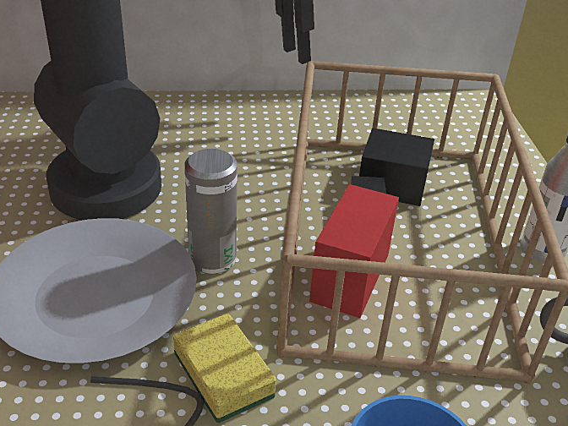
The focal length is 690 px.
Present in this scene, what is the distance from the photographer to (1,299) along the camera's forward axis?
689 mm

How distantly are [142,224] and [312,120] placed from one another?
1.155 feet

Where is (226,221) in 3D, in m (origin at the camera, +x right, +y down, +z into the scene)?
(-0.060, 0.008, 0.715)

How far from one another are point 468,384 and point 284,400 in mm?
175

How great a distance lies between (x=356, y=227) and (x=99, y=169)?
0.978 ft

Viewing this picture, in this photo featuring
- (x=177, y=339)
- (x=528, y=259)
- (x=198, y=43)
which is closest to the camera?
(x=177, y=339)

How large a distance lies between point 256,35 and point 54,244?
0.464 metres

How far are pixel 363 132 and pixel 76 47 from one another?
1.476ft

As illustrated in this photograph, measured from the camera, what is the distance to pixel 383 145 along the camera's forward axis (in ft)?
2.873

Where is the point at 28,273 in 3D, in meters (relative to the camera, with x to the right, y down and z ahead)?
(-0.273, 0.065, 0.729)

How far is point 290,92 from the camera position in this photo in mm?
1097

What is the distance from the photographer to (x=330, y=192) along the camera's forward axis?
2.920 feet

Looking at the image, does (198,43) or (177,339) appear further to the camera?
(198,43)

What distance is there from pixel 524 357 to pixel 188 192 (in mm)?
364

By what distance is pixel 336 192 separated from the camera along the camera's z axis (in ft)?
2.922

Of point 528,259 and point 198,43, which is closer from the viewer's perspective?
point 528,259

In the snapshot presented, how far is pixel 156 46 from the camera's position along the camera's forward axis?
3.403ft

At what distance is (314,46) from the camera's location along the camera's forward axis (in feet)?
3.484

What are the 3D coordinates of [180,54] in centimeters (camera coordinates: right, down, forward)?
(-15.7, -24.1, 104.9)

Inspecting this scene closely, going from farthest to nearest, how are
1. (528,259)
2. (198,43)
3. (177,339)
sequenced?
(198,43) > (528,259) > (177,339)

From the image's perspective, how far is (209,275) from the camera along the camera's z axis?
0.756 metres

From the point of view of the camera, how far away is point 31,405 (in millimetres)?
611
